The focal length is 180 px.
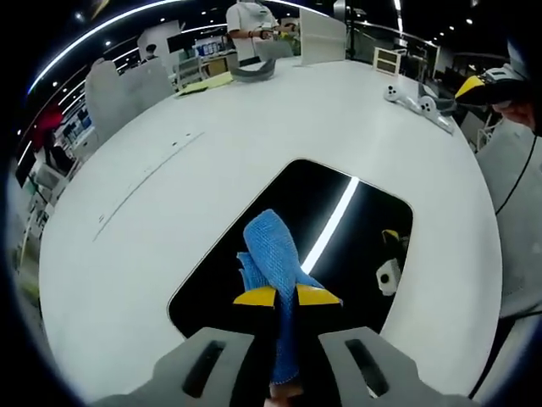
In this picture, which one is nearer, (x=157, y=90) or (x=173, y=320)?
(x=173, y=320)

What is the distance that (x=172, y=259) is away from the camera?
149mm

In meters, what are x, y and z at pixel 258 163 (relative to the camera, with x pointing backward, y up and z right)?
(-0.223, 0.057, -0.028)

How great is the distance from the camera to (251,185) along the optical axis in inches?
7.88

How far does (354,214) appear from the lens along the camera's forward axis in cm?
16.2

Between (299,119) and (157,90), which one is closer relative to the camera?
(299,119)

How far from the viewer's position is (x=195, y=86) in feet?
1.927

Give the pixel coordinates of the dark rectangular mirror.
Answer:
(356,229)

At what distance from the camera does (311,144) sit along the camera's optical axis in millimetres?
241

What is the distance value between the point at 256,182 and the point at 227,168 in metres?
0.051

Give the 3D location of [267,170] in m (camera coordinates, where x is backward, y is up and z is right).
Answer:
(-0.213, 0.045, -0.017)

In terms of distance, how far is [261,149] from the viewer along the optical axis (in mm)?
240

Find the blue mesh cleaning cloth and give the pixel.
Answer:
(269, 252)

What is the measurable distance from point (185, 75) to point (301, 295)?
2954 mm

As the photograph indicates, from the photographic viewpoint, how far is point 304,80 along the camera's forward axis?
1.581 ft

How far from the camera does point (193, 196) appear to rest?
19.7 centimetres

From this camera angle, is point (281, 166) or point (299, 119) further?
point (299, 119)

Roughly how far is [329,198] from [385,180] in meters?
0.086

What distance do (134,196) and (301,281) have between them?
27.0 centimetres
